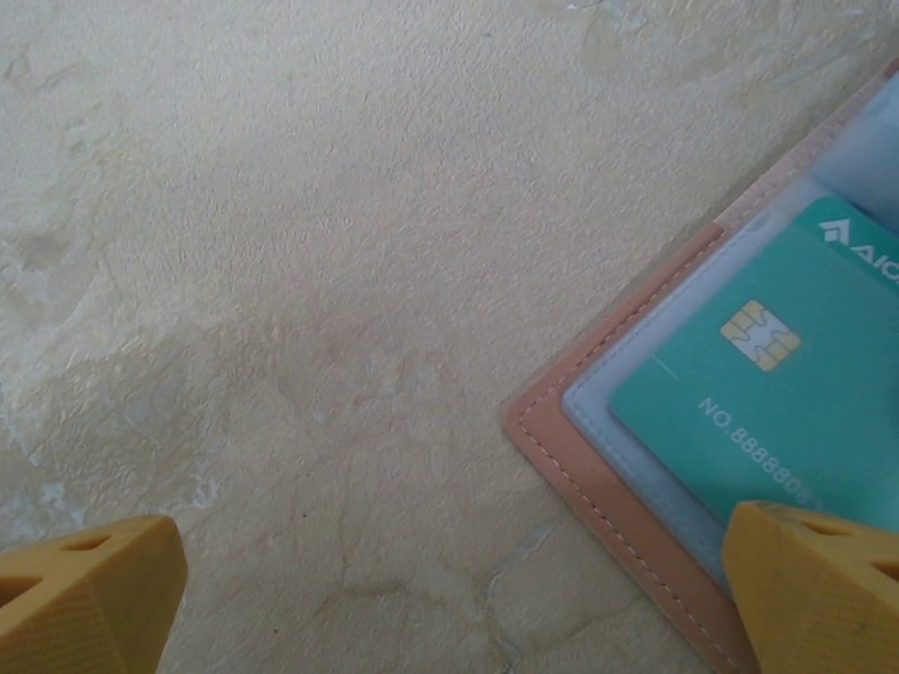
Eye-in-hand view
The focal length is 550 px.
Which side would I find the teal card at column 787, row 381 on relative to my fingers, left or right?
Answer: Confirmed: right.
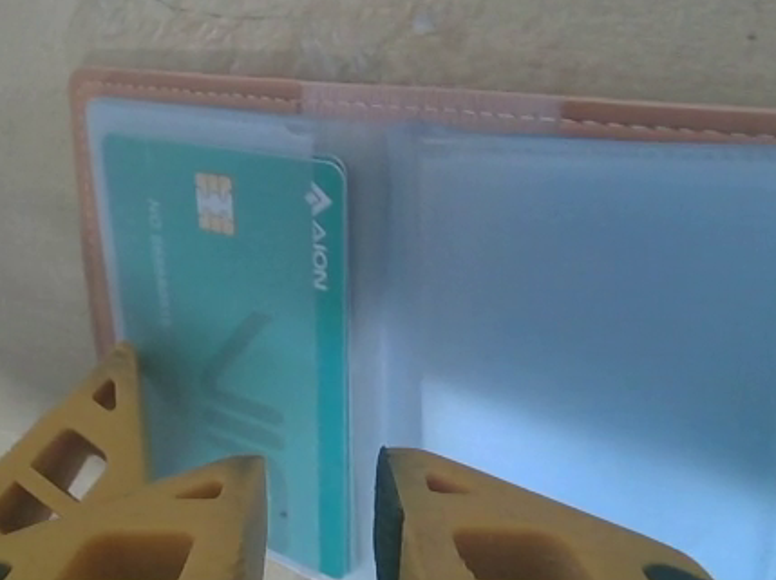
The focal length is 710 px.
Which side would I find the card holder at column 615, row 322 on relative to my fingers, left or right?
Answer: Confirmed: right.
